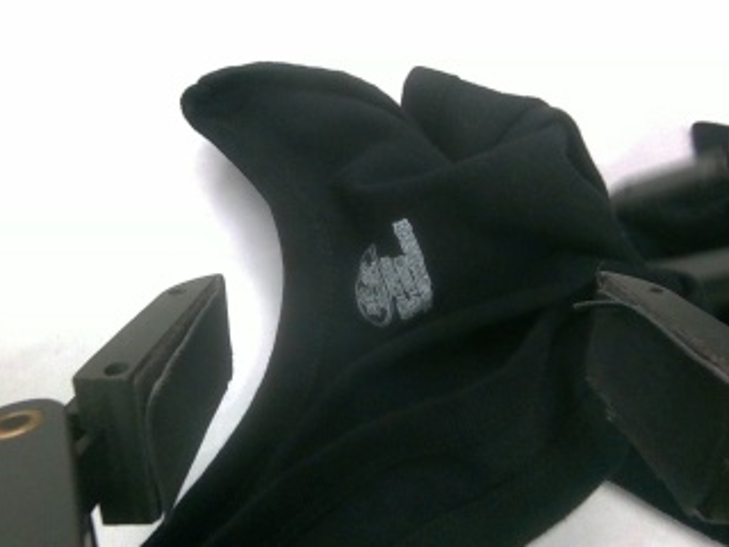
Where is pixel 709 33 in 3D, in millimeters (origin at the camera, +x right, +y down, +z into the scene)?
(207, -144, 295)

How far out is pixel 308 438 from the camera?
0.13 metres

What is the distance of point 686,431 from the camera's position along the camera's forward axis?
0.240 feet

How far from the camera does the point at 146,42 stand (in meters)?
0.22

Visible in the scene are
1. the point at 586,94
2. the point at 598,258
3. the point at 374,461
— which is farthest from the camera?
the point at 586,94

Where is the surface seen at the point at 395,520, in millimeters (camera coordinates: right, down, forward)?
(8, 63, 125)

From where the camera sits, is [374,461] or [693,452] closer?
[693,452]

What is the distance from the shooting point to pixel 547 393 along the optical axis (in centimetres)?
15.2

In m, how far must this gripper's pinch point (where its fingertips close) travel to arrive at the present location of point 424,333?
0.04

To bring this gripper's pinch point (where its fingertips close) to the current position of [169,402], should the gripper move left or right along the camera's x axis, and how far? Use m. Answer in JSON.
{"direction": "left", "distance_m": 0.038}

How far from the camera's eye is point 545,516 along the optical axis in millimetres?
140

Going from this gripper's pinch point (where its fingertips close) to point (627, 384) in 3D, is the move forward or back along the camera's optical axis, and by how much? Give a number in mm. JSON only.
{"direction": "back", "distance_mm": 26}

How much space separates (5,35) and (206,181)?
0.400 feet

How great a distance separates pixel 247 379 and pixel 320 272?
0.04m

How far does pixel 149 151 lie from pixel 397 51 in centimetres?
12.8

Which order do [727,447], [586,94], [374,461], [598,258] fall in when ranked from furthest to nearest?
[586,94] → [598,258] → [374,461] → [727,447]

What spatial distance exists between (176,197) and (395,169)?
0.08 m

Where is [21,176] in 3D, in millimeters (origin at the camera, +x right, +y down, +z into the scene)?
(-123, -35, 175)

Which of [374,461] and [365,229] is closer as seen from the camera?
[374,461]

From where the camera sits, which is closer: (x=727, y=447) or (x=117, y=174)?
(x=727, y=447)

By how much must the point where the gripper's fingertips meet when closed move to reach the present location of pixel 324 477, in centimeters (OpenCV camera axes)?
(-1.9, 4.3, 0.9)

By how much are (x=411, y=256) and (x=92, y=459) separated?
0.12 metres

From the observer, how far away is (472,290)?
0.16m

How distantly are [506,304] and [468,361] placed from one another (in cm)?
2.2

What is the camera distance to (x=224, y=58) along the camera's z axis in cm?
22.2

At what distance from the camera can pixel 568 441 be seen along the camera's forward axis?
0.15 meters

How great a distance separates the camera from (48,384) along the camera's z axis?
0.14 m
